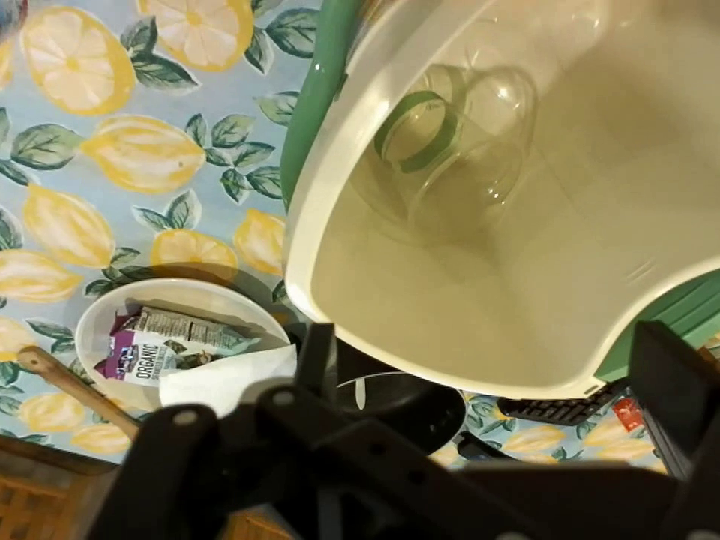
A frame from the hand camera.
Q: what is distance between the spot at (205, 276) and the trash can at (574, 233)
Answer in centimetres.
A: 36.2 centimetres
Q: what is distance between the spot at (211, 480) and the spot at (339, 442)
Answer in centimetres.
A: 3.3 centimetres
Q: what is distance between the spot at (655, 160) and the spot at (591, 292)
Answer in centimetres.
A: 8.8 centimetres
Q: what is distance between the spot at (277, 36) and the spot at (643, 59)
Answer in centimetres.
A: 25.4 centimetres
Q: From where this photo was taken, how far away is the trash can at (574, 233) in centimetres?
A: 33.9 centimetres
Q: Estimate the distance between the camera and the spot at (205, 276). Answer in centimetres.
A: 55.6 centimetres
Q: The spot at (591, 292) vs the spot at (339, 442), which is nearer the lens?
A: the spot at (339, 442)
